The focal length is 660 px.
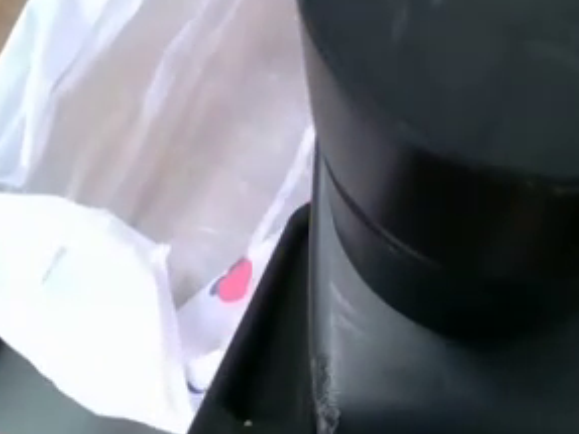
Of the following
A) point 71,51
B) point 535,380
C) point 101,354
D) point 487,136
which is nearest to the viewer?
point 487,136

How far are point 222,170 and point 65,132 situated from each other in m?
0.091

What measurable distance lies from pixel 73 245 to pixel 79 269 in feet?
0.049

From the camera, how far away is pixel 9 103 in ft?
1.283

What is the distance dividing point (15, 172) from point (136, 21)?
0.110 metres

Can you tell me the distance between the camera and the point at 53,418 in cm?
172.2

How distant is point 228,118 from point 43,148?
0.109 metres

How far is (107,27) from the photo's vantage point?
1.280 ft

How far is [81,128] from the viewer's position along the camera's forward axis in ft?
1.341

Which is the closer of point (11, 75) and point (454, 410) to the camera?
point (454, 410)

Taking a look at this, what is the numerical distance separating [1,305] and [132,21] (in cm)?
17.1

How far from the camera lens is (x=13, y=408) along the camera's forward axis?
185.4 centimetres

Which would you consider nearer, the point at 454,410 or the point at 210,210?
the point at 454,410

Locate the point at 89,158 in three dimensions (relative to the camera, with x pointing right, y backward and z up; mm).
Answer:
(-119, -422, 35)

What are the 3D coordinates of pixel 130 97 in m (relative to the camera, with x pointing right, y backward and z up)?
(-0.094, -0.419, 0.072)

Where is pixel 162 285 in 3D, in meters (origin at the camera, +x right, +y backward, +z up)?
(-0.058, -0.321, -0.033)

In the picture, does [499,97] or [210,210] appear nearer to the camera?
[499,97]

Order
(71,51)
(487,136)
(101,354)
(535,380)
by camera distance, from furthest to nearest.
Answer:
(71,51)
(101,354)
(535,380)
(487,136)

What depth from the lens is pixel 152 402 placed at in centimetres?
27.4

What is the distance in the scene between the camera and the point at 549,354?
2.56 inches

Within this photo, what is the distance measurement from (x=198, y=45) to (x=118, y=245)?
6.20 inches

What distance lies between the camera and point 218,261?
0.397 metres

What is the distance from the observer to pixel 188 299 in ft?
1.287
